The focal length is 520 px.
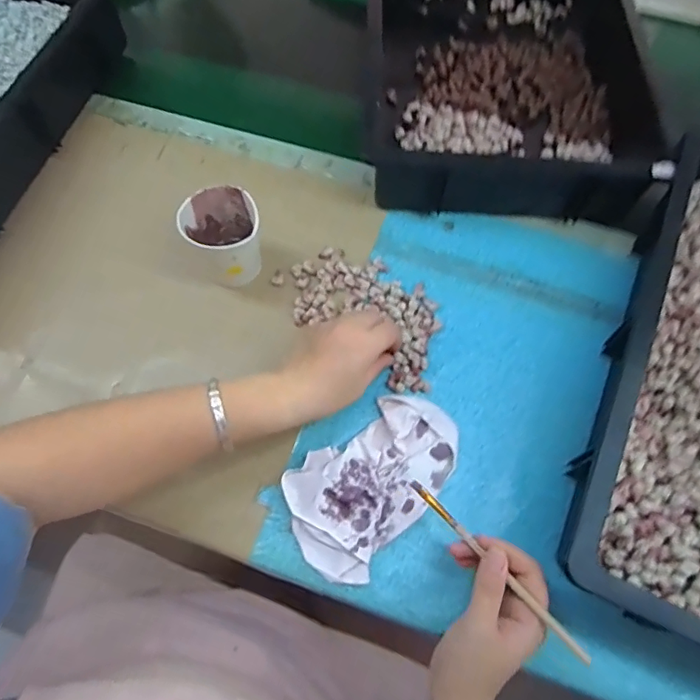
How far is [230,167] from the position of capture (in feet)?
1.95

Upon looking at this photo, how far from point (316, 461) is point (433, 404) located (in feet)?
0.40

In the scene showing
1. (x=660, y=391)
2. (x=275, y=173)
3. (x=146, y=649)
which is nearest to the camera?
(x=146, y=649)

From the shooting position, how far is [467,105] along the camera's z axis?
61.9cm

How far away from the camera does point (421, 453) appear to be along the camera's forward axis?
0.46m

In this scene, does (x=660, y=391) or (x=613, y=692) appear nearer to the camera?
(x=613, y=692)

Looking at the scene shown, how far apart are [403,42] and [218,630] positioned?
0.72 m

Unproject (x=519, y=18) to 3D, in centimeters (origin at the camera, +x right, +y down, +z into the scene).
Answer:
(23.2, -45.4, 70.7)

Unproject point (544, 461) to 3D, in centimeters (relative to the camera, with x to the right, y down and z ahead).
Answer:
(17.4, 10.0, 46.3)

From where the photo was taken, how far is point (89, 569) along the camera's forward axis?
1.699 ft

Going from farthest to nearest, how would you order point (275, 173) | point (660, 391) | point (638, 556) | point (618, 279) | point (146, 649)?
point (275, 173) → point (618, 279) → point (660, 391) → point (146, 649) → point (638, 556)

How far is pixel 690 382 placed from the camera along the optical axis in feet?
1.54

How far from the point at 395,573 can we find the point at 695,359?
0.33m

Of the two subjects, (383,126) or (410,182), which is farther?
(383,126)

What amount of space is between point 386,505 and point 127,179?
45.7 centimetres

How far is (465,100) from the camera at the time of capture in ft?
2.05

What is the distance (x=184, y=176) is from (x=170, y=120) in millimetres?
112

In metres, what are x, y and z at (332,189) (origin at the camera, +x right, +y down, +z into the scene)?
(-0.020, -0.184, 0.592)

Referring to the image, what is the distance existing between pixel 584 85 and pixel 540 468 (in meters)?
0.48

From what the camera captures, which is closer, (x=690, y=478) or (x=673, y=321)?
(x=690, y=478)

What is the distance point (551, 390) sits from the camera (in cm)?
48.9

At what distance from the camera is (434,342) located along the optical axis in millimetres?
512

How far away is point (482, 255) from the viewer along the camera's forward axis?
55.2cm
